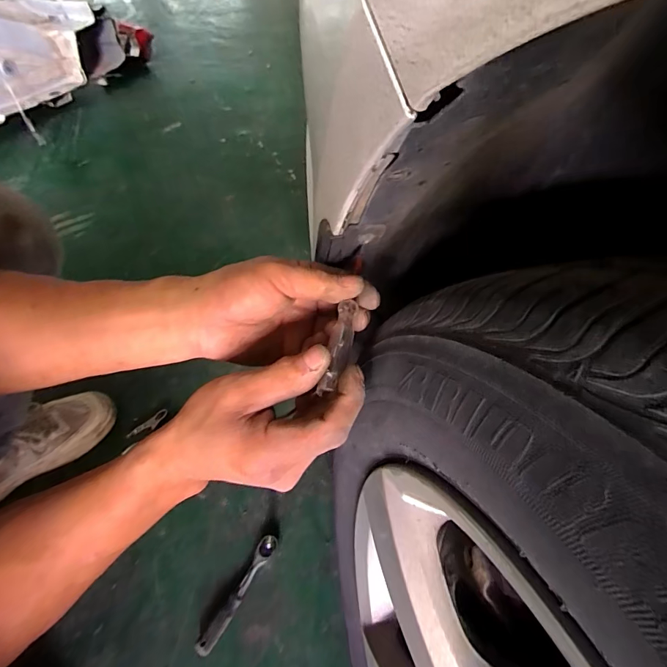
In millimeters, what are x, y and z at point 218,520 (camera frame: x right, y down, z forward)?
(-167, 271, 590)

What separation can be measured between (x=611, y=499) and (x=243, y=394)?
190 millimetres

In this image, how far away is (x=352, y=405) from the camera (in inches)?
9.43

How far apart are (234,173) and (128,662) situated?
1.118 metres

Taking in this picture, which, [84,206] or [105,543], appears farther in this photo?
[84,206]

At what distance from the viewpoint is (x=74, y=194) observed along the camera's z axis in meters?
1.074

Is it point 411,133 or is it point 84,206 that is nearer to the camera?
point 411,133

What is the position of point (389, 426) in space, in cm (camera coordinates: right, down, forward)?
(3.5, 5.8, 25.5)

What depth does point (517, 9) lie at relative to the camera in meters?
0.086

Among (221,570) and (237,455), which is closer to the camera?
(237,455)

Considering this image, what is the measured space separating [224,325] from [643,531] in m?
0.246

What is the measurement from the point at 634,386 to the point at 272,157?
127.3 cm

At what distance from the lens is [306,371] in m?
0.253

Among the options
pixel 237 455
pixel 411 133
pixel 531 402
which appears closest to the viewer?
pixel 531 402

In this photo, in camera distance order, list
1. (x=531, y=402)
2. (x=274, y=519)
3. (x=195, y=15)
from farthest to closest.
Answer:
1. (x=195, y=15)
2. (x=274, y=519)
3. (x=531, y=402)

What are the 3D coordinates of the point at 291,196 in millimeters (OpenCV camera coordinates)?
(-116, -376, 1129)

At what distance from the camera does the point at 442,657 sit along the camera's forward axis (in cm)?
25.1

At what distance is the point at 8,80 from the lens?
3.715 feet

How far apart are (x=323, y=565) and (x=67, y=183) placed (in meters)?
1.145

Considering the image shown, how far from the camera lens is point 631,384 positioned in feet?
0.362

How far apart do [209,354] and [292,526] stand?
0.404 metres

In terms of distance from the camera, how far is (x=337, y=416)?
234 mm

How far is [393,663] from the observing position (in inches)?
14.00
